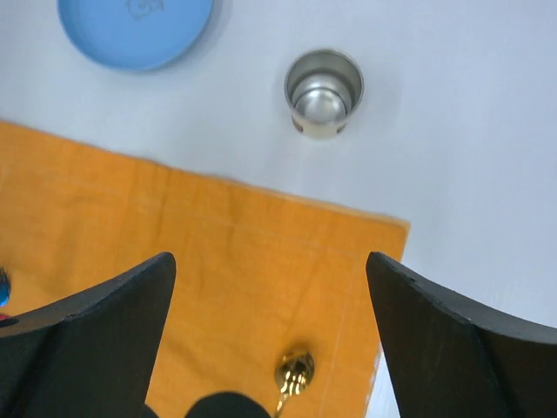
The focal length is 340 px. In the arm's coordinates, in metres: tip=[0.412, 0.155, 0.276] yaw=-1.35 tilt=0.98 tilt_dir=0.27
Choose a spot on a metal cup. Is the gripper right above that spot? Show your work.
Metal cup: at (323, 92)
Spot straight below the gripper: (287, 251)
Gap right in the image ≈ 0.044 m
Gap up in the image ≈ 0.190 m
Image right, in the arm's axes = (cos(yaw), sin(yaw)) = (cos(-1.35), sin(-1.35)) = (0.219, -0.976)
Image up, in the arm's axes = (-sin(yaw), cos(yaw)) = (0.976, 0.219)
Move = gap right × image right + gap up × image up = 0.044 × (0.219, -0.976) + 0.190 × (0.976, 0.219) = (0.195, -0.001) m
Target = tip + move = (0.412, 0.155) + (0.195, -0.001) = (0.607, 0.154) m
Length of the move = √(0.195² + (-0.001)²) = 0.195 m
Lined up (within 0.02 m)? 0.195 ≥ 0.02, so no
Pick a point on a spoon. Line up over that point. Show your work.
Spoon: at (294, 373)
Spot straight below the gripper: (287, 251)
Gap right in the image ≈ 0.009 m
Gap up in the image ≈ -0.133 m
Image right, in the arm's axes = (cos(yaw), sin(yaw)) = (cos(-1.35), sin(-1.35)) = (0.219, -0.976)
Image up, in the arm's axes = (-sin(yaw), cos(yaw)) = (0.976, 0.219)
Move = gap right × image right + gap up × image up = 0.009 × (0.219, -0.976) + (-0.133) × (0.976, 0.219) = (-0.128, -0.038) m
Target = tip + move = (0.412, 0.155) + (-0.128, -0.038) = (0.284, 0.117) m
Length of the move = √((-0.128)² + (-0.038)²) = 0.134 m
Lined up before the move (within 0.02 m)? 0.134 ≥ 0.02, so no
